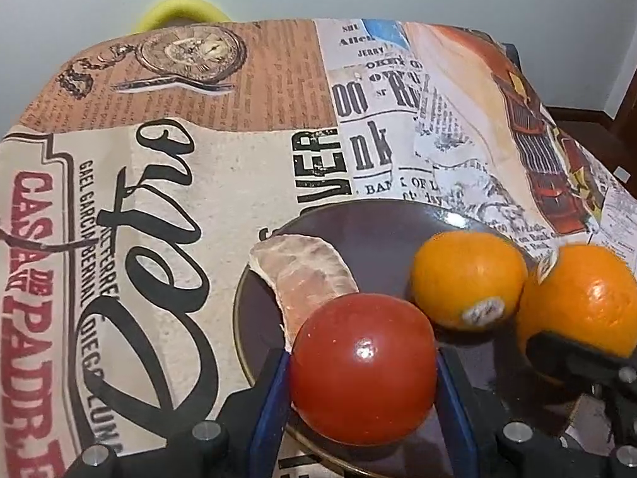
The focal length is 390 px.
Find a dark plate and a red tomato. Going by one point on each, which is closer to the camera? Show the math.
Dark plate: at (364, 225), depth ≈ 24.9 cm
Red tomato: at (364, 367), depth ≈ 10.0 cm
Compare the depths: 10.0 < 24.9
Closer: red tomato
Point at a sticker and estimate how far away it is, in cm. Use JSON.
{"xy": [483, 312], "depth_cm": 18.1}
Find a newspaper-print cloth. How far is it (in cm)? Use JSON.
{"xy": [143, 231], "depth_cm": 22.1}
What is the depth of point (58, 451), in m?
0.130
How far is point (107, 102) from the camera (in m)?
0.283
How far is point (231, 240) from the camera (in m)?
0.243
